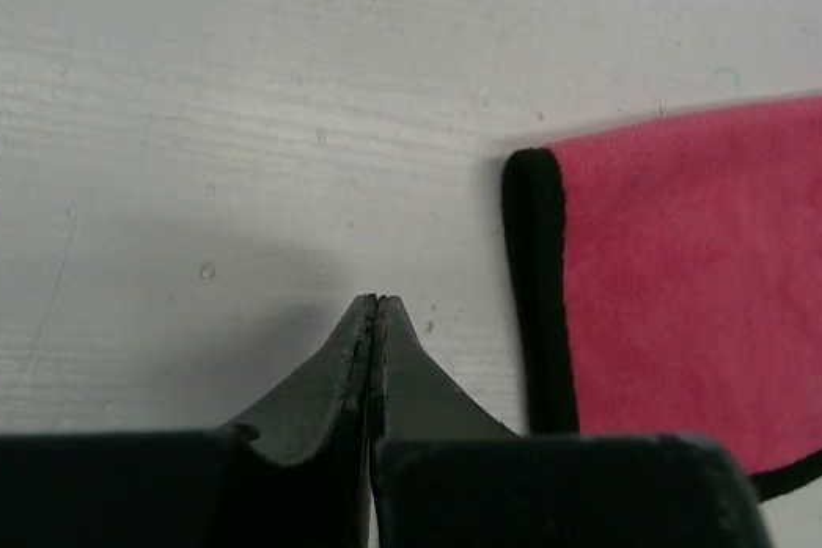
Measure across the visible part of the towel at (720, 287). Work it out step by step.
True size ≈ 12.6 cm
Endpoints: (699, 114), (742, 465)
Size in the image = sqrt((742 - 699)^2 + (465 - 114)^2) = 354 px
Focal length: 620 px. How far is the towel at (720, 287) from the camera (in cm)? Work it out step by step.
Depth = focal length * true size / size in the image = 620 * 12.6 / 354 = 22.1 cm
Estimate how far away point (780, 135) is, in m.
0.228
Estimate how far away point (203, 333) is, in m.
0.157
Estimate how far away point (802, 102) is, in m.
0.237
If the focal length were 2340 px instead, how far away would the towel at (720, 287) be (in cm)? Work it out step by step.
Depth = focal length * true size / size in the image = 2340 * 12.6 / 354 = 83.3 cm
